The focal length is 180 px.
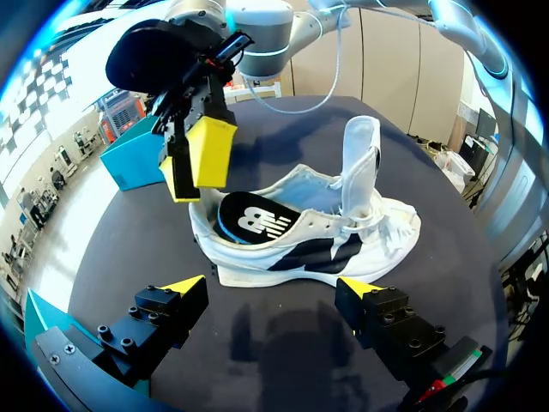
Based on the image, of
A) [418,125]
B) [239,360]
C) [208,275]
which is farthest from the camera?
[418,125]

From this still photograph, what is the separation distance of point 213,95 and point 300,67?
2.142 m

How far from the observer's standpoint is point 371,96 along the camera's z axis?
5.305 ft

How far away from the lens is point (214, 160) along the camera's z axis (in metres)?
0.100

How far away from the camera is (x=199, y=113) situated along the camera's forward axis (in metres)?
0.089

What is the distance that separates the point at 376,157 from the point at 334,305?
0.171m

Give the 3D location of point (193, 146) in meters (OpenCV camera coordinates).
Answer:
(-0.046, -0.037, 0.094)

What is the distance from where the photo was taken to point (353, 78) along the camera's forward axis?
149.5 cm

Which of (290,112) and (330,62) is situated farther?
(330,62)

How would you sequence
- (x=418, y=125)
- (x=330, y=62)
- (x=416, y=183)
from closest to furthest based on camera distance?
1. (x=416, y=183)
2. (x=330, y=62)
3. (x=418, y=125)

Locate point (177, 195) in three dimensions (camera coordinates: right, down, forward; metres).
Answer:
(-0.065, -0.010, 0.112)

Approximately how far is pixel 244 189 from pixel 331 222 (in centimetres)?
22.9

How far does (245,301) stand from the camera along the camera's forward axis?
0.202m

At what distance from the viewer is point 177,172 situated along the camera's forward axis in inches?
4.47

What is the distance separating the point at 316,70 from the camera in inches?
60.81

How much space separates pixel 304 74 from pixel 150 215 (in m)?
2.110

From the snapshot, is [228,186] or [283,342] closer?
[283,342]

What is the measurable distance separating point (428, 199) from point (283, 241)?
335 millimetres

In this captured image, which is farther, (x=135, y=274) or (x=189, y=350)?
(x=135, y=274)

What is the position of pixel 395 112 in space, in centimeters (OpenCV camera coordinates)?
(156.6, -125.8, 167.6)

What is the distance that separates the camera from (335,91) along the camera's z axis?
1686 millimetres

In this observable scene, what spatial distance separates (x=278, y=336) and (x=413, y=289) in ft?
0.617

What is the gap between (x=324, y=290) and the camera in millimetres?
200
